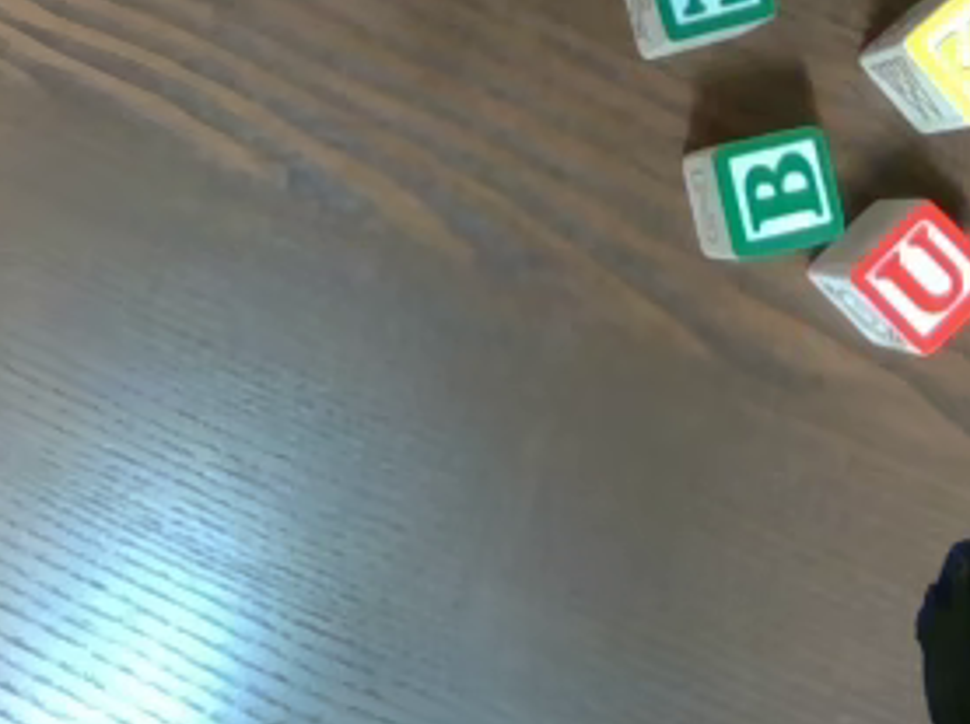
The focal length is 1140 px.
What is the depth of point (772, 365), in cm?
32.6
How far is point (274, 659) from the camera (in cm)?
32.8
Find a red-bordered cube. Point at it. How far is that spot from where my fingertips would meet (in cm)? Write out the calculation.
Where the fingertips would meet: at (343, 610), depth ≈ 9.5 cm
Red-bordered cube: at (901, 274), depth ≈ 29.5 cm
Ahead = object depth - fingertip depth = 29.5 - 9.5 = 20.0 cm
Right of the fingertips ≈ 14.3 cm
Down from the fingertips ≈ -1.6 cm
Distance = sqrt(ahead^2 + right^2 + down^2) = sqrt(20.0^2 + 14.3^2 + (-1.6)^2) = 24.6 cm
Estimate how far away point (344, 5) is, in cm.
33.0
